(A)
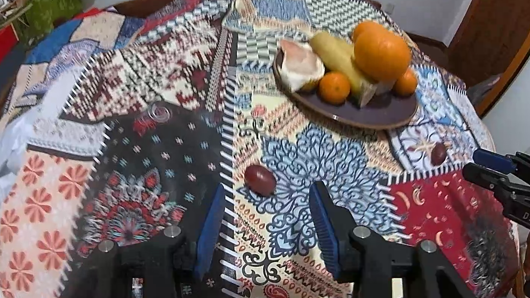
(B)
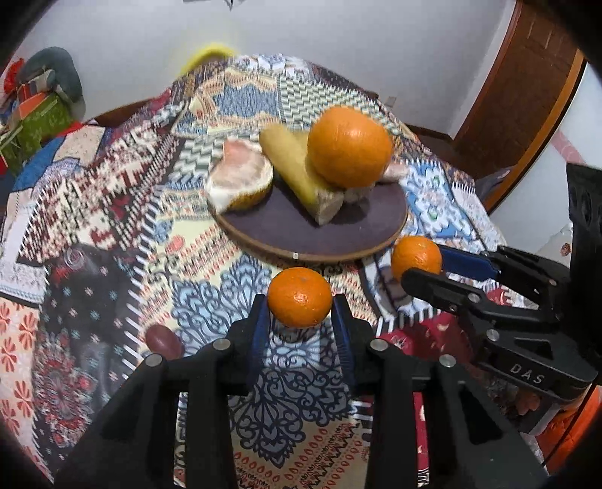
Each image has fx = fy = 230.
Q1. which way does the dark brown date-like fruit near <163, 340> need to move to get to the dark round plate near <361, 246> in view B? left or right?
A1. Right

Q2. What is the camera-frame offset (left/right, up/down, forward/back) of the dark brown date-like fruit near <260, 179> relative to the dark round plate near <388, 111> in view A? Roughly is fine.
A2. 151 millimeters left, 60 millimeters down, 82 millimeters back

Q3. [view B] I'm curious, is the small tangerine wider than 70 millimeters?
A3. Nope

